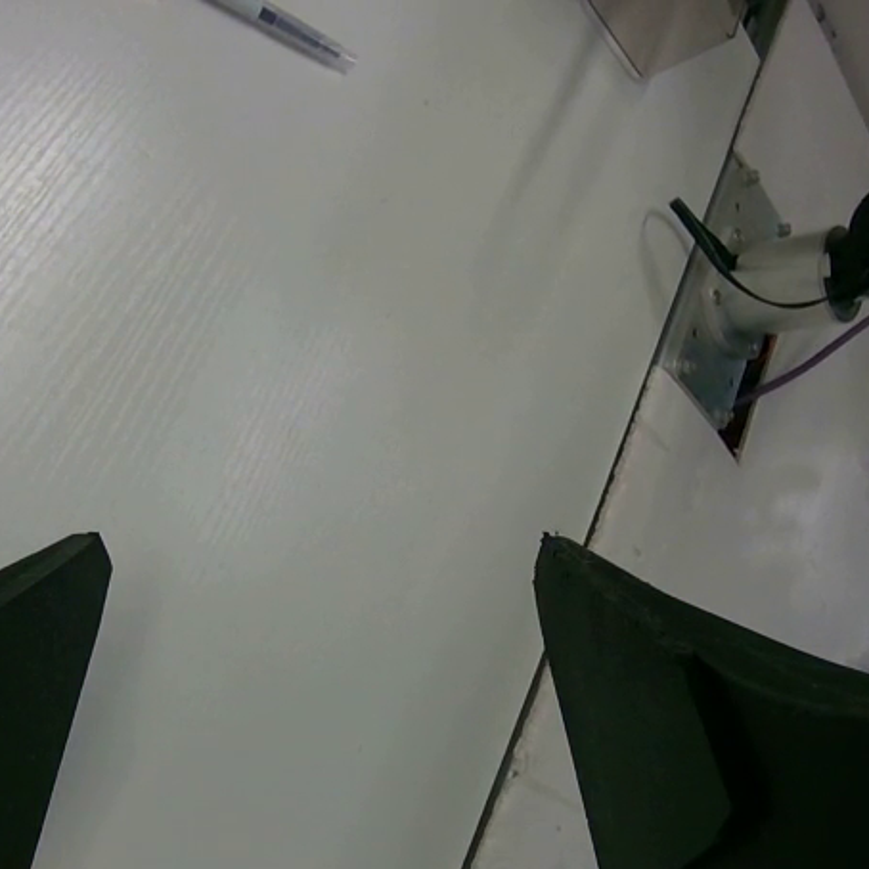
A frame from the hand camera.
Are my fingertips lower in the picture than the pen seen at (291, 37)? Yes
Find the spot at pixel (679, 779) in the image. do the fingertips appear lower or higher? Higher
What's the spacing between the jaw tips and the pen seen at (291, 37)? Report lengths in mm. Around 290 mm
